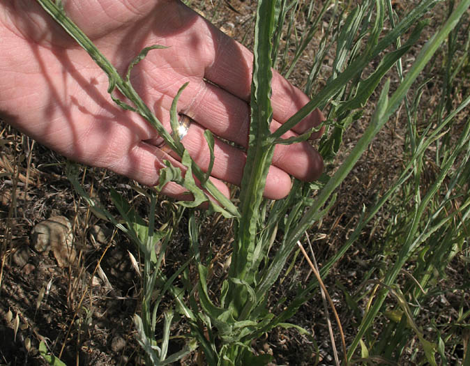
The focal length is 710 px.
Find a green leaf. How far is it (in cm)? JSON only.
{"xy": [380, 72], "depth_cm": 36.2}
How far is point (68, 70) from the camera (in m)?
0.46
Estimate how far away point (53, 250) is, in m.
0.53
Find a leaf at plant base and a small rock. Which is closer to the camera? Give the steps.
Leaf at plant base: pixel (135, 224), depth ≈ 43.1 cm
Small rock: pixel (55, 239), depth ≈ 53.1 cm
Depths: 43.1 < 53.1
Closer to the camera: leaf at plant base
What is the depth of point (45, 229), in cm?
53.2
